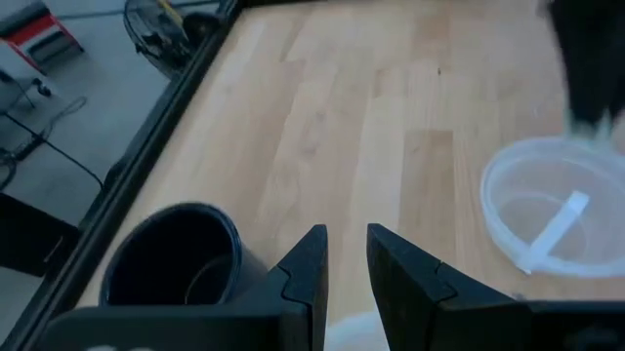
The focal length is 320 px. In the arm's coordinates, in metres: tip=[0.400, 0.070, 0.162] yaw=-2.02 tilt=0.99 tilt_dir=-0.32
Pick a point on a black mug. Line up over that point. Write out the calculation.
Black mug: at (183, 262)
Where the gripper would land: (366, 315)
Error right in the image ≈ -0.154 m
Error up in the image ≈ 0.053 m
Image right, in the arm's axes = (cos(yaw), sin(yaw)) = (cos(-2.02), sin(-2.02)) = (-0.434, -0.901)
Image up, in the arm's axes = (-sin(yaw), cos(yaw)) = (0.901, -0.434)
Move = error right × image right + error up × image up = -0.154 × (-0.434, -0.901) + 0.053 × (0.901, -0.434) = (0.115, 0.116) m
Target = tip + move = (0.400, 0.070) + (0.115, 0.116) = (0.515, 0.186) m
Length of the move = √(0.115² + 0.116²) = 0.163 m
Lined up to begin with (within 0.02 m)? 0.163 ≥ 0.02, so no
